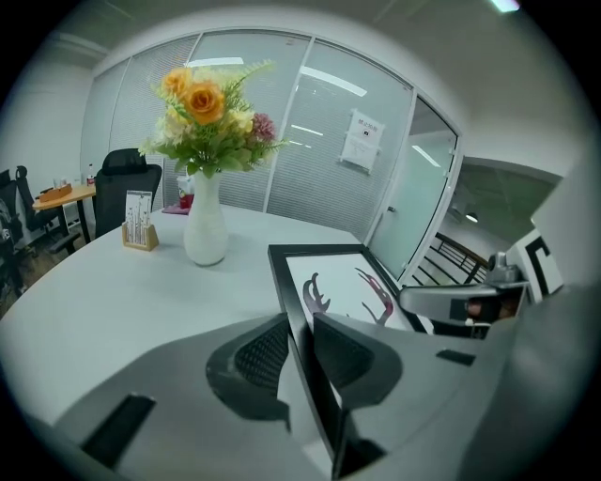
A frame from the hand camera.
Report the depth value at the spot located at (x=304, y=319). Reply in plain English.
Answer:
Measured from the camera, the spot located at (x=304, y=319) is 11.5 centimetres away.
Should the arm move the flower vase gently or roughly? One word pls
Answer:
Gently
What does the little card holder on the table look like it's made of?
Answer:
Light-coloured wood
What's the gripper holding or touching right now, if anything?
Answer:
It appears to be gripping the edge of a black picture frame.
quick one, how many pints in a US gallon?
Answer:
8 pints
